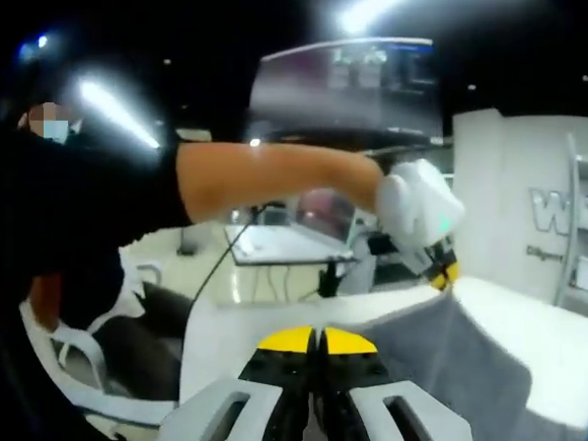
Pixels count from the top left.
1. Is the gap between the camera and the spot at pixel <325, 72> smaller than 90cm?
Yes.
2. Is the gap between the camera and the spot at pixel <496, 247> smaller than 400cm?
Yes.
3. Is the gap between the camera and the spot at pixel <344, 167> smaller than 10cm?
No.
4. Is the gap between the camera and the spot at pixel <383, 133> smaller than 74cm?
Yes.
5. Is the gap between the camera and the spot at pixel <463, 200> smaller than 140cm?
No.
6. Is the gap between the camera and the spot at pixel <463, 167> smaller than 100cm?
No.
